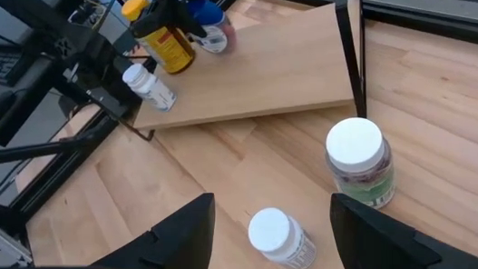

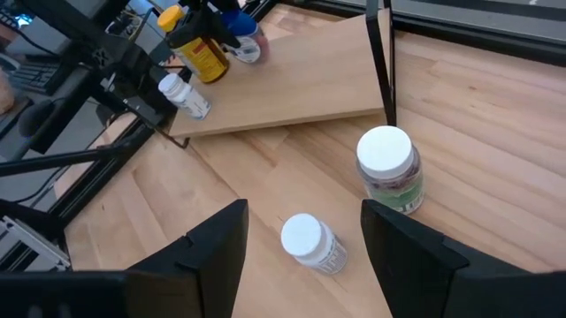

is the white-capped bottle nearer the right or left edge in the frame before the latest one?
left
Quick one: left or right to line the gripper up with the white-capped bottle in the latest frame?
left
